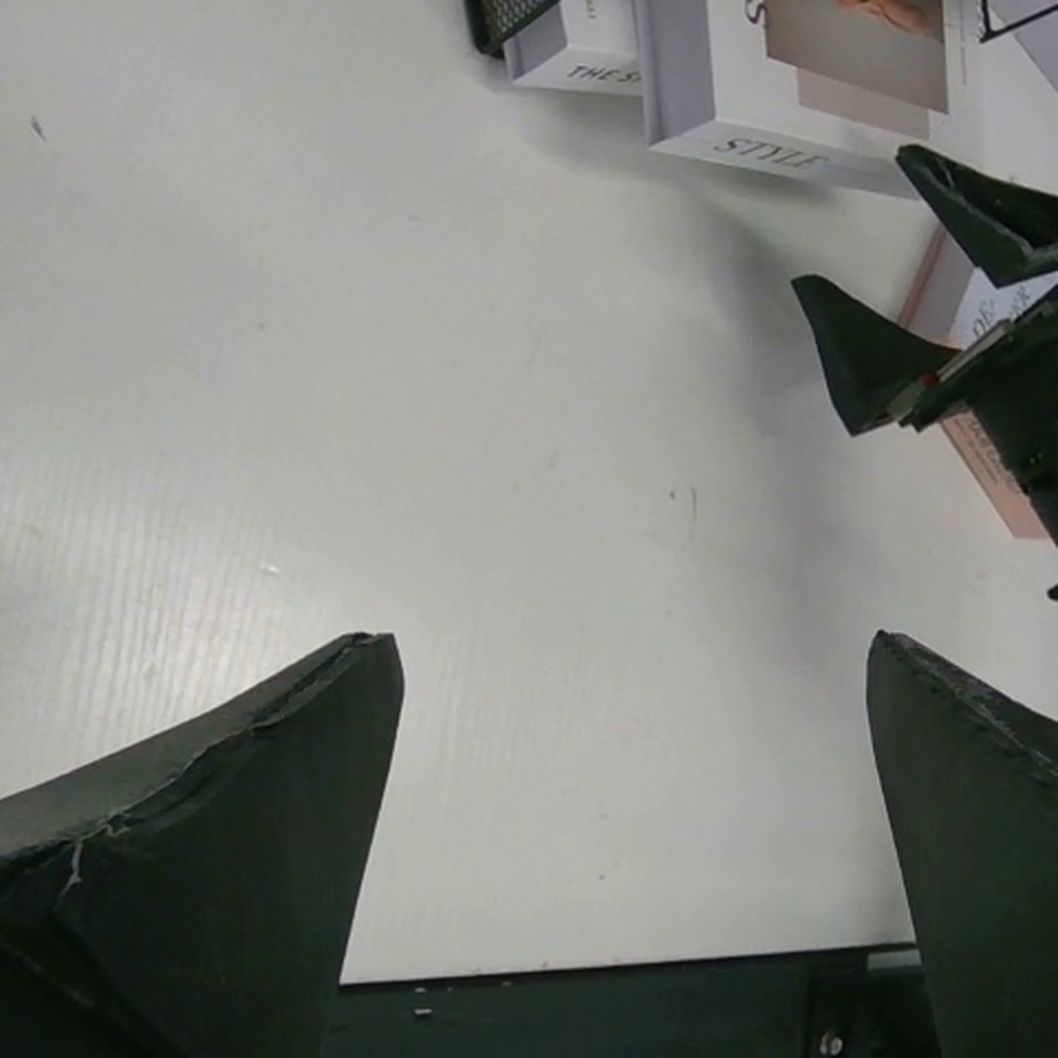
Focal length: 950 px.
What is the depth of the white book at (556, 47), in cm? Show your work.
Physical span ~ 5.8 cm
Opposite edges: (505, 47), (638, 47)
Span in pixels = 638 - 505 = 133 px
Depth = focal length * physical span / span in pixels = 950 * 5.8 / 133 = 41.4 cm
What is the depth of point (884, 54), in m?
0.467
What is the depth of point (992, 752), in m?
0.095
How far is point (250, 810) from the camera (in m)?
0.094
